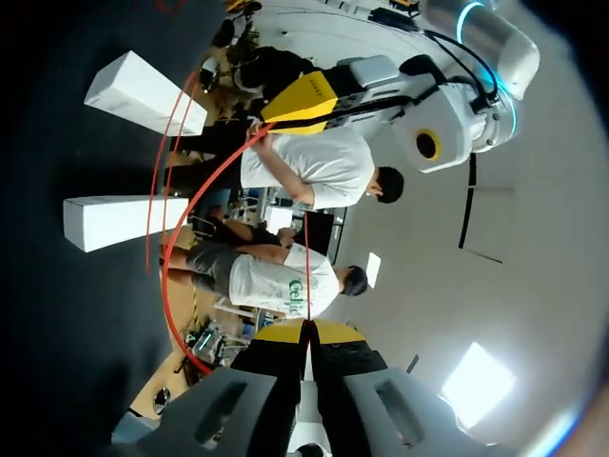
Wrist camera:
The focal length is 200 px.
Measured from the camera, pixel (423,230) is 2.255 metres away.
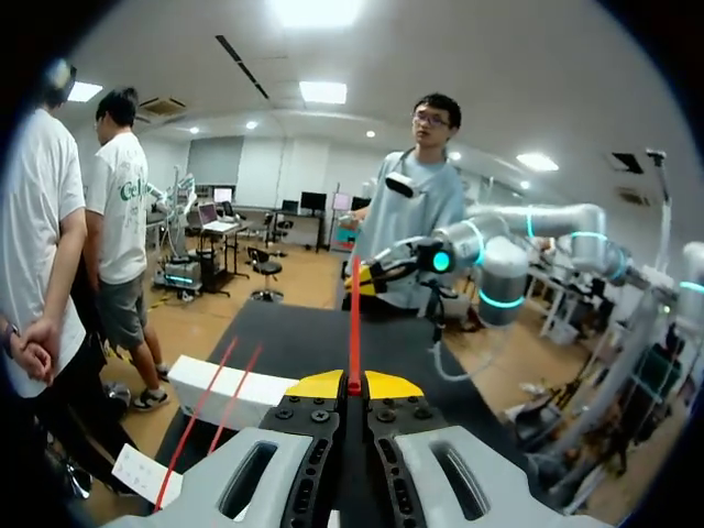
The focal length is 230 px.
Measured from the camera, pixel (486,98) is 1.705 metres away.
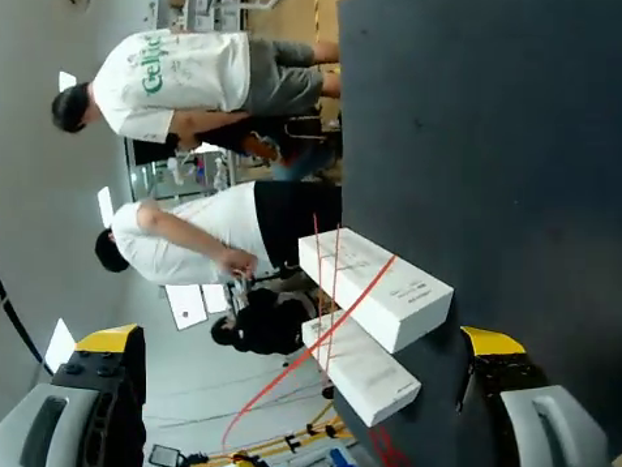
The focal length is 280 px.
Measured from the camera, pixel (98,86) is 0.691 metres away.
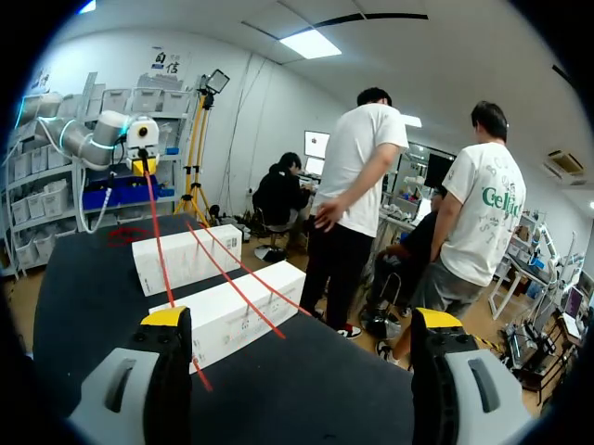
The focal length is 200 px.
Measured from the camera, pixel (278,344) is 0.312 metres away.
